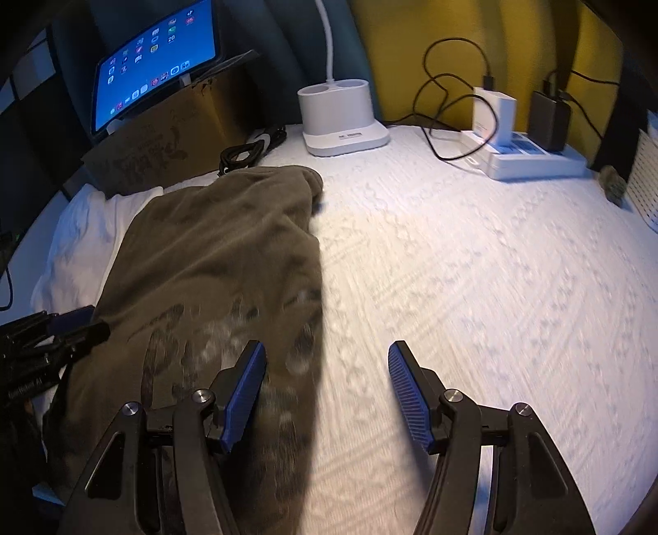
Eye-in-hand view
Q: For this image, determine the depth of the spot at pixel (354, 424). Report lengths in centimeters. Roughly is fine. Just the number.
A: 11
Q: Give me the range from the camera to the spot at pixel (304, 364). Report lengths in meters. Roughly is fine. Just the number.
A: 0.12
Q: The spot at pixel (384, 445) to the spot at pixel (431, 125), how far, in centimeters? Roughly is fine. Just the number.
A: 37
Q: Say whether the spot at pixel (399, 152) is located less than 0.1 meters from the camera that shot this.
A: No
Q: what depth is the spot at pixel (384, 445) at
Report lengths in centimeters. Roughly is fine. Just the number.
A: 10
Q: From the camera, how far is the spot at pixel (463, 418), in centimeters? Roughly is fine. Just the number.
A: 6
